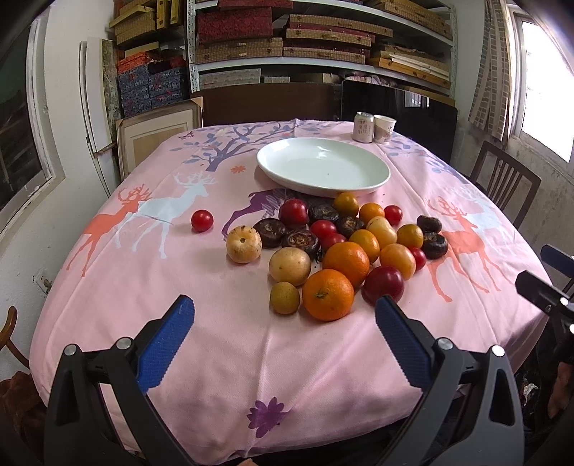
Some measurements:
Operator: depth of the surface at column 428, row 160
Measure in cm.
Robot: It's 49.0 centimeters away.
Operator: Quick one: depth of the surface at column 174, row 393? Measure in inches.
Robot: Looks like 4.9 inches.
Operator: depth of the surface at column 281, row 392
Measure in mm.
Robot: Maybe 129 millimeters.
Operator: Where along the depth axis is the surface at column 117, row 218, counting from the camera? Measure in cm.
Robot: It's about 29.9 centimeters away.
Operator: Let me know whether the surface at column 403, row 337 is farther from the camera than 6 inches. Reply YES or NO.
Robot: NO
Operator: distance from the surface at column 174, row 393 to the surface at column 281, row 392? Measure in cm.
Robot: Estimated: 8.5 centimeters.
